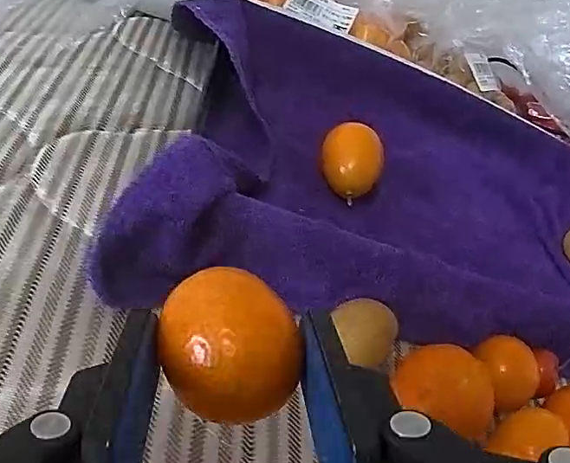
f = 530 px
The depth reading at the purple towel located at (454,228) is 28.7 cm.
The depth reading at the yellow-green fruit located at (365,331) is 18.3 cm.
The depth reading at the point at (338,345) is 10.4 cm.
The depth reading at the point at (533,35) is 44.4 cm.
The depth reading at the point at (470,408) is 16.8 cm.
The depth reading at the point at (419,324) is 20.6 cm.
